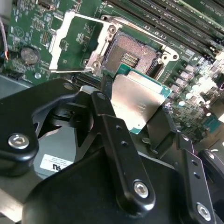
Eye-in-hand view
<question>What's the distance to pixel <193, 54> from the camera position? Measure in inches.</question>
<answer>8.6 in.</answer>
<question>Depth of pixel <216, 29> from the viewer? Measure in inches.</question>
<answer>7.7 in.</answer>
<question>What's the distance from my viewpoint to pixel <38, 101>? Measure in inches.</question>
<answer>3.3 in.</answer>
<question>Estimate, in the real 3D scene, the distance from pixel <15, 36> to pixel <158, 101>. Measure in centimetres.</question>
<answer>18.8 cm.</answer>
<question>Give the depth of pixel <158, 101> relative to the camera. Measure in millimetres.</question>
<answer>146 mm.</answer>
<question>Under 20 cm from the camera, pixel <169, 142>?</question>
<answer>Yes.</answer>
